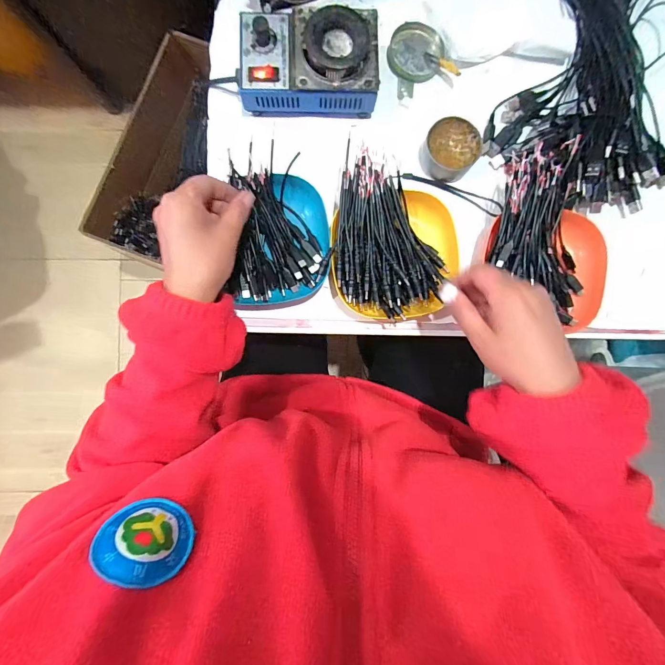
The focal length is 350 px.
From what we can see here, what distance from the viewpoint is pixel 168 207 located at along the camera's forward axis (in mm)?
281

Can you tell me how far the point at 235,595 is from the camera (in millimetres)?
177

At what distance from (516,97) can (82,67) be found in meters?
0.95

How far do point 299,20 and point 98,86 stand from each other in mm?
767

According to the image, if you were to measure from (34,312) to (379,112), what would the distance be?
100.7cm

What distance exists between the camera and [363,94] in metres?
0.38

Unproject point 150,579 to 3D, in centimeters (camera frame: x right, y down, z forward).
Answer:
(-9.4, 12.7, 17.9)

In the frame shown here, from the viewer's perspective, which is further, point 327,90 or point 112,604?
point 327,90

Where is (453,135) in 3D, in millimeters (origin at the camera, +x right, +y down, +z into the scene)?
(140, -227, 398)

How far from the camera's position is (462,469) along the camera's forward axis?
0.31 meters

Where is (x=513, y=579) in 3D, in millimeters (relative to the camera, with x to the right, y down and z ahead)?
(109, 149, 209)

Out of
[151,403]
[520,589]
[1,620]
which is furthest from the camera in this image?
[151,403]

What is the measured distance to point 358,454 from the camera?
0.918 feet

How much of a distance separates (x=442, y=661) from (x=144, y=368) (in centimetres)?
28.2

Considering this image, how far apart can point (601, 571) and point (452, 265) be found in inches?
11.23

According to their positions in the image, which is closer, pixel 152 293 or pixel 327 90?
pixel 152 293

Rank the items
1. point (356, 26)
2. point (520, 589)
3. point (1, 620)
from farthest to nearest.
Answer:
1. point (356, 26)
2. point (520, 589)
3. point (1, 620)

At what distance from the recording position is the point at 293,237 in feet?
1.29

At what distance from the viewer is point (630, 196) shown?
407 millimetres

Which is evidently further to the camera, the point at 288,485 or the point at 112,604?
the point at 288,485

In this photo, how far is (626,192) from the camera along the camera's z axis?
407 mm

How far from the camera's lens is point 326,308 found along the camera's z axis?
398 millimetres

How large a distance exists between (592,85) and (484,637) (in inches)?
21.01
